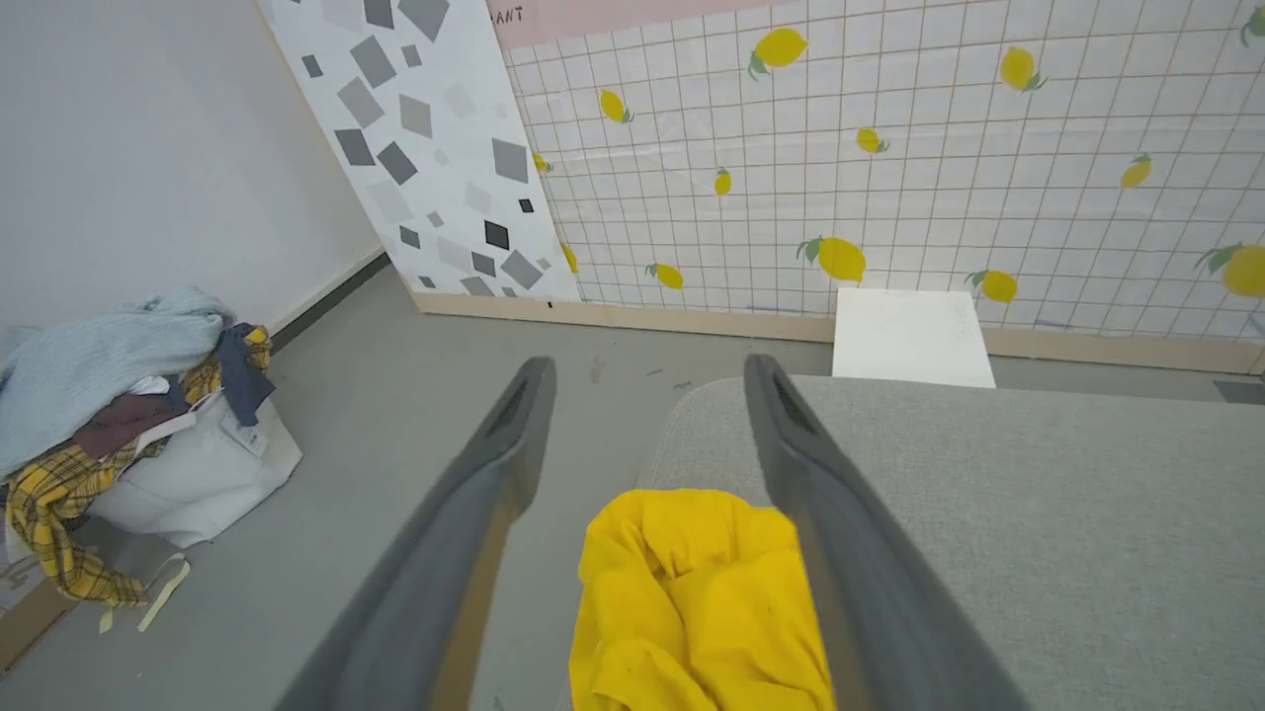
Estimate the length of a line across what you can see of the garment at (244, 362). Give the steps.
Physical span ≈ 19.7 cm
Edge pixels: (238, 324), (254, 425)
Span in the image = √((254 - 238)² + (425 - 324)²) = 102 px
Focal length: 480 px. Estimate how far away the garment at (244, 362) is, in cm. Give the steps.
Distance from the camera = focal length · physical span / span in the image = 480 · 19.7 / 102 = 92.7 cm
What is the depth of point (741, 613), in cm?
24.4
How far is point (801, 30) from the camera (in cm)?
67.1
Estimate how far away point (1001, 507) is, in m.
0.32
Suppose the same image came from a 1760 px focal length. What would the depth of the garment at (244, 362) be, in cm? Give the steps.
Distance from the camera = focal length · physical span / span in the image = 1760 · 19.7 / 102 = 339.9 cm
